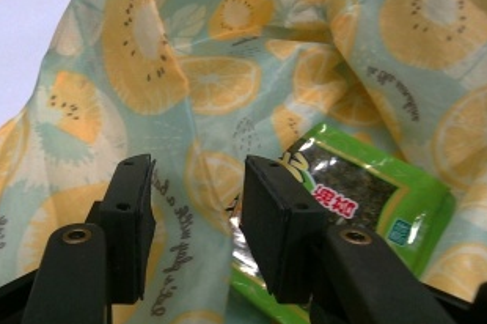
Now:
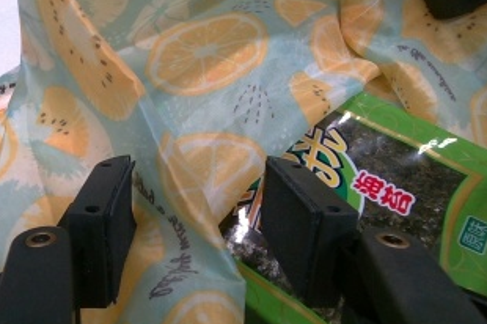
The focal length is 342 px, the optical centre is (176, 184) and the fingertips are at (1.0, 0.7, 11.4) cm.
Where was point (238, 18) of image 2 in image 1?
[233, 59]
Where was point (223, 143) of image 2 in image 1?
[222, 165]
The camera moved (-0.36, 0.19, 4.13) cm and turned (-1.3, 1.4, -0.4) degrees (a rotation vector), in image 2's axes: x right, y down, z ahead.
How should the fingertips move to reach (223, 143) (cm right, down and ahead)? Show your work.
In image 1: (222, 165)
Lens distortion: small
Without the rotation = (222, 165) rotated by (1.3, -1.4, 0.4) degrees = (214, 158)
Shift in y = 158 − 143 = 15 px
Pixels from centre = 158 − 184 = -26 px
Depth = (focal length × move down − pixels from centre × move ahead) / shift = (342 × 0.19 − (-26) × 4.13) / 15 = (64.98 − (-107.38)) / 15 = 172.36 / 15 = 11.5 cm
Right of the camera = (x − centre x) × depth / focal length = (223 − 176) × 11.5 / 342 = 1.6 cm
Down from the camera = (y − centre y) × depth / focal length = (143 − 184) × 11.5 / 342 = -1.4 cm
Offset = (right, down, depth) − fingertips = (1.6, -1.4, 11.5) − (1.0, 0.7, 11.4) = (0.6, -2.1, 0.1) cm
Would closing now pinch that exact spot? no
